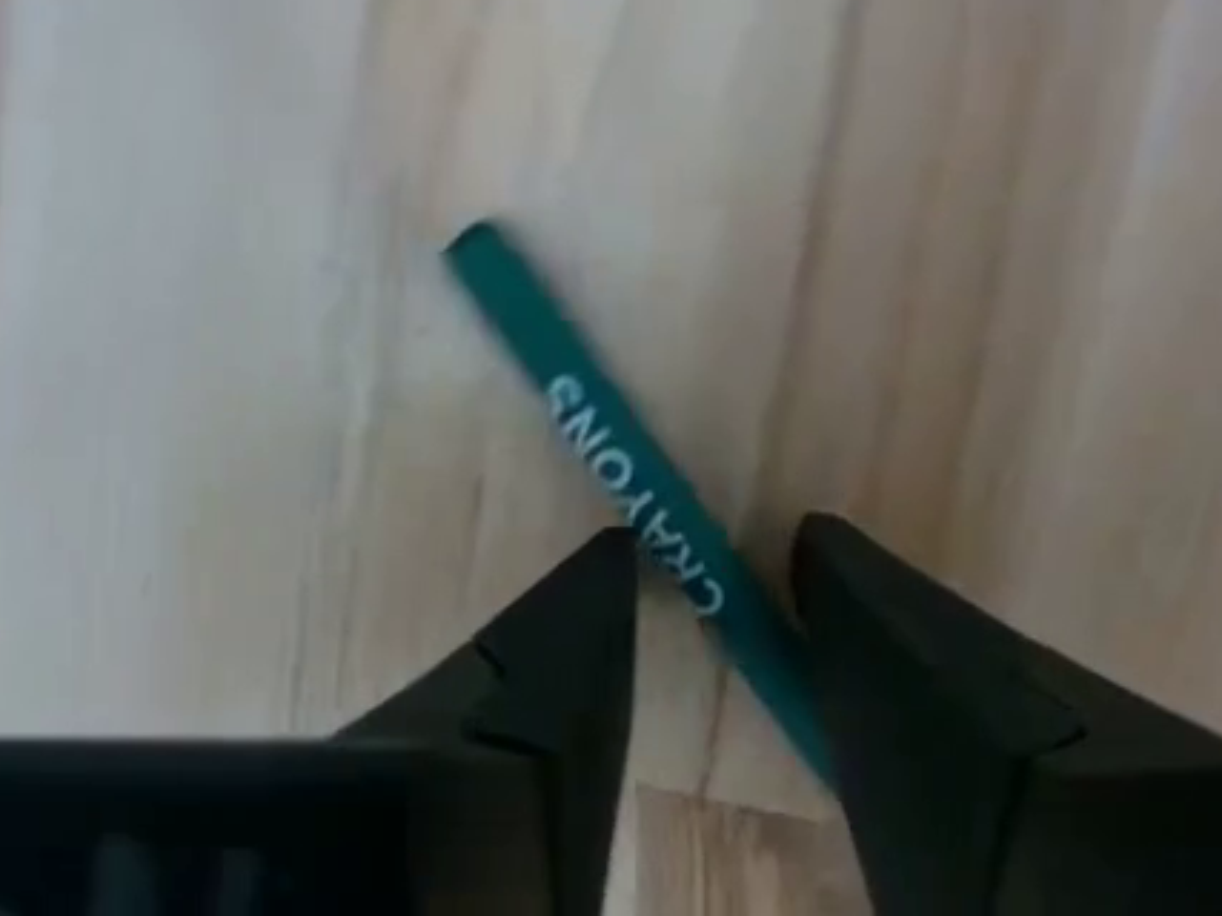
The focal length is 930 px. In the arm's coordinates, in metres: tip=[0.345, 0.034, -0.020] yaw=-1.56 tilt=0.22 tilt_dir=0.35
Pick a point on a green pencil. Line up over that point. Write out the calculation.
Green pencil: pixel (633, 490)
Going straight down, the gripper lands at: (728, 573)
Offset right in the picture ≈ -0.010 m
Offset up in the picture ≈ 0.012 m
Picture right, in the arm's axes = (cos(yaw), sin(yaw)) = (cos(-1.56), sin(-1.56)) = (0.011, -1.000)
Picture up, in the arm's axes = (-sin(yaw), cos(yaw)) = (1.000, 0.011)
Move = offset right × picture right + offset up × picture up = -0.010 × (0.011, -1.000) + 0.012 × (1.000, 0.011) = (0.012, 0.010) m
Target = tip + move = (0.345, 0.034) + (0.012, 0.010) = (0.357, 0.044) m
Length of the move = √(0.012² + 0.010²) = 0.016 m
Lined up before moving (within 0.02 m)? 0.016 < 0.02, so yes
